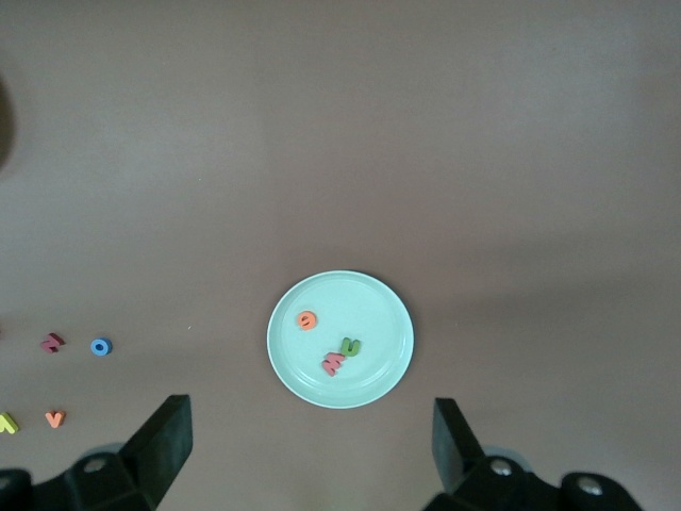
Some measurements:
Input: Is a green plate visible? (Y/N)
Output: Y
